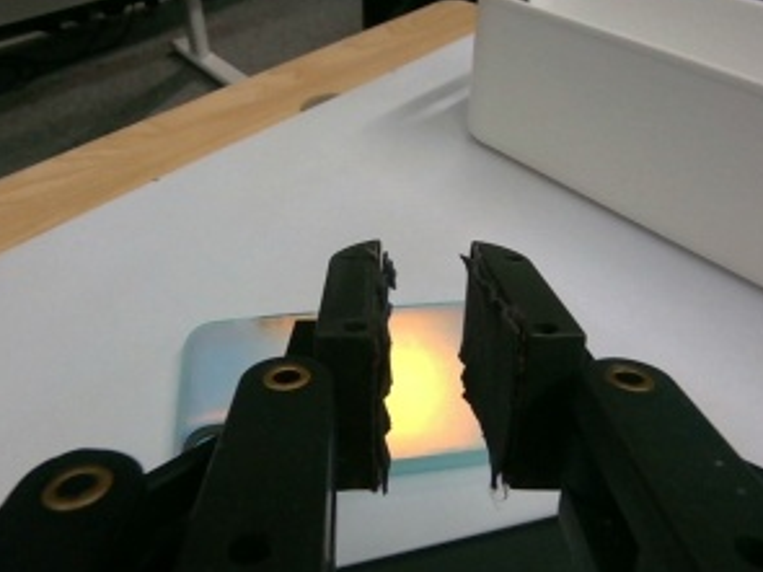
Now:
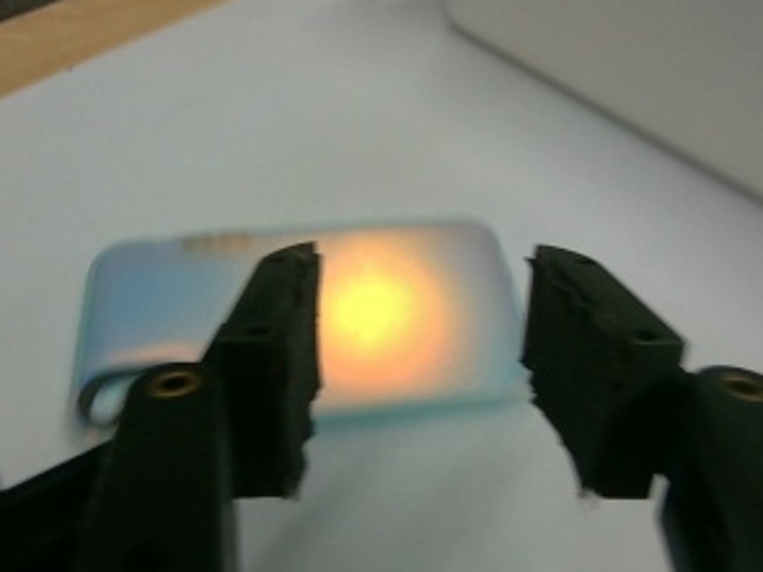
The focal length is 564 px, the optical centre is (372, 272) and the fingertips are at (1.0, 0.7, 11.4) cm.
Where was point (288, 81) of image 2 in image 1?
[336, 187]
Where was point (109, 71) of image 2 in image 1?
[189, 181]
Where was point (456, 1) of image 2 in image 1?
[474, 115]
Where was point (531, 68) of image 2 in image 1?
[541, 172]
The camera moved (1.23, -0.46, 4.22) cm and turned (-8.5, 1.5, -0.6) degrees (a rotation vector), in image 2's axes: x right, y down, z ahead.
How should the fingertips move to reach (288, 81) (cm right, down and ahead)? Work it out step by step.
Match in image 1: (336, 187)
Lens distortion: small
Without the rotation = (336, 187) rotated by (8.5, -1.5, 0.6) degrees = (321, 98)
Shift in x = 321 - 288 = 33 px
Pixels from centre = 321 - 372 = -51 px
Depth = (focal length * move right - pixels from centre * move ahead) / shift = (564 * 1.23 - (-51) * 4.22) / 33 = (693.72 - (-215.22)) / 33 = 908.94 / 33 = 27.5 cm
Right of the camera = (x - centre x) * depth / focal length = (288 - 372) * 27.5 / 564 = -4.1 cm
Down from the camera = (y - centre y) * depth / focal length = (81 - 272) * 27.5 / 564 = -9.3 cm
Offset = (right, down, depth) - fingertips = (-4.1, -9.3, 27.5) - (1.0, 0.7, 11.4) = (-5.1, -10.0, 16.1) cm
Between the fingers? no
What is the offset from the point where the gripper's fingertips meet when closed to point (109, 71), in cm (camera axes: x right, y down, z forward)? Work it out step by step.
Match in image 1: (189, 181)
Lens distortion: small
Without the rotation = (189, 181) rotated by (8.5, -1.5, 0.6) degrees = (167, 89)
Shift in x = 167 - 109 = 58 px
Pixels from centre = 167 - 372 = -205 px
Depth = (focal length * move right - pixels from centre * move ahead) / shift = (564 * 1.23 - (-205) * 4.22) / 58 = (693.72 - (-865.1)) / 58 = 1558.82 / 58 = 26.9 cm
Right of the camera = (x - centre x) * depth / focal length = (109 - 372) * 26.9 / 564 = -12.5 cm
Down from the camera = (y - centre y) * depth / focal length = (71 - 272) * 26.9 / 564 = -9.6 cm
Offset = (right, down, depth) - fingertips = (-12.5, -9.6, 26.9) - (1.0, 0.7, 11.4) = (-13.5, -10.3, 15.5) cm
Between the fingers? no
